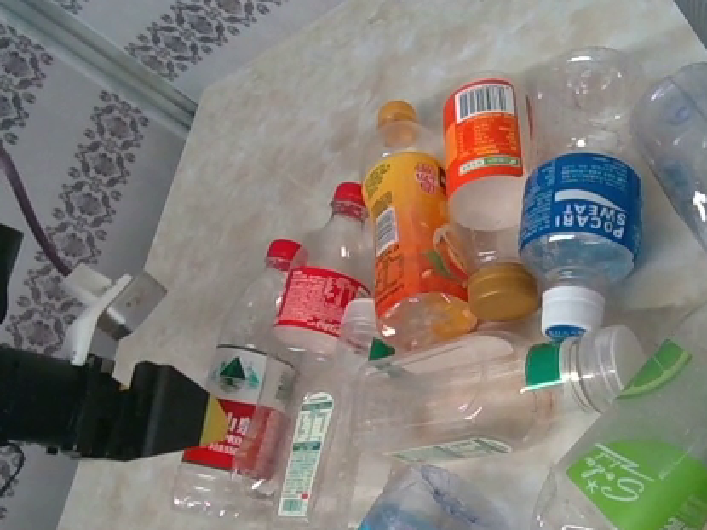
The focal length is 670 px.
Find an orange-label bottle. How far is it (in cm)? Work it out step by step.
Position in the image: (418, 261)
Edge pixels: (376, 237), (447, 222)
Span in the image = sqrt((447 - 376)**2 + (237 - 222)**2) = 73 px
Actual span ~ 4.6 cm
Depth = focal length * actual span / span in the image = 670 * 4.6 / 73 = 42.2 cm
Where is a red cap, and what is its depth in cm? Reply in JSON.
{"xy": [285, 249], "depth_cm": 53.5}
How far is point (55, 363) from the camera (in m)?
0.387
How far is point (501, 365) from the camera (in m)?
0.346
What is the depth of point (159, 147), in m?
0.930
